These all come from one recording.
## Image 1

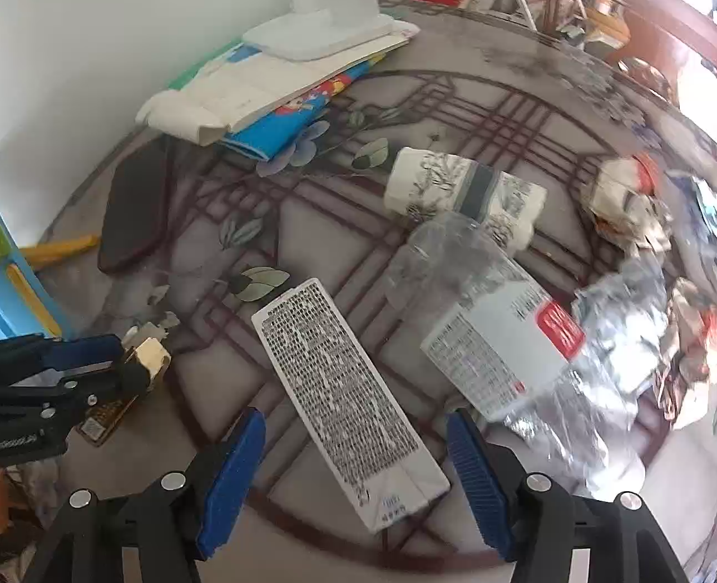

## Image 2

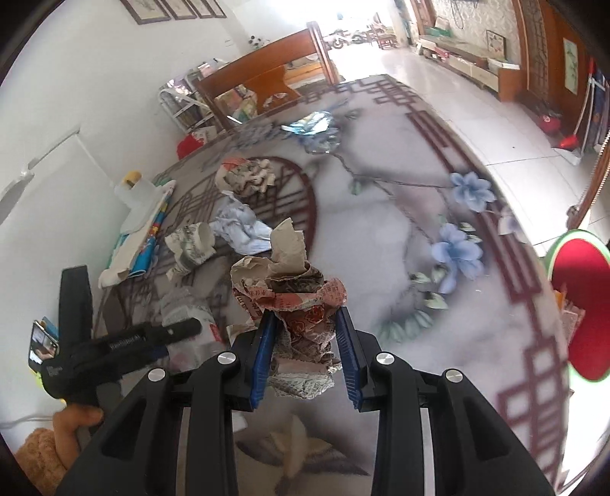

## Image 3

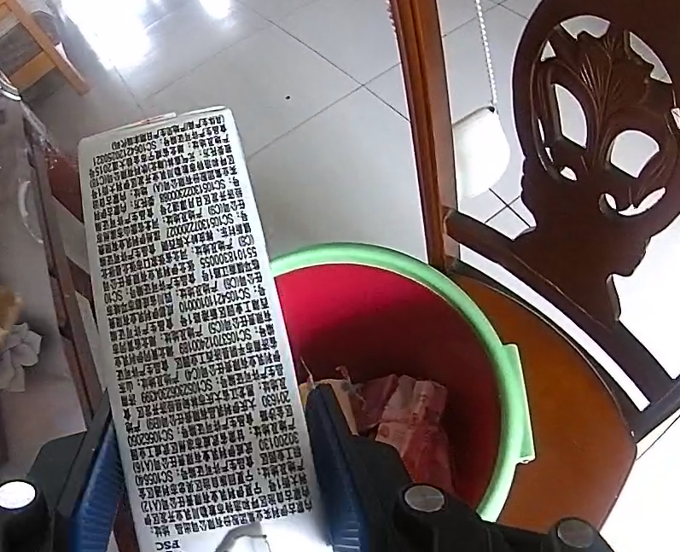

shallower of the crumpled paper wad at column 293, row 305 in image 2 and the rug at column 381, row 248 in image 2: The crumpled paper wad.
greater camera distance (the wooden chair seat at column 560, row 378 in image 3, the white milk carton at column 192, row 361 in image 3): The wooden chair seat.
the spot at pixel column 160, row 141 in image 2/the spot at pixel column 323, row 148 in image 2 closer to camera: The spot at pixel column 323, row 148 in image 2.
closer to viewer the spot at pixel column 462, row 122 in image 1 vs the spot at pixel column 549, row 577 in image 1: The spot at pixel column 549, row 577 in image 1.
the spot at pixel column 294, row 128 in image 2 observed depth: 37.6 centimetres.
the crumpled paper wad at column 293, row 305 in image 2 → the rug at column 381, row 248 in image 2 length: 15.5 centimetres.
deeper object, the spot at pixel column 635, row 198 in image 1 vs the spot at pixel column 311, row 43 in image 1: The spot at pixel column 311, row 43 in image 1.
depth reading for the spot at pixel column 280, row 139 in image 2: 43.8 centimetres.
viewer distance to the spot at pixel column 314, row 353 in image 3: 44.4 centimetres.
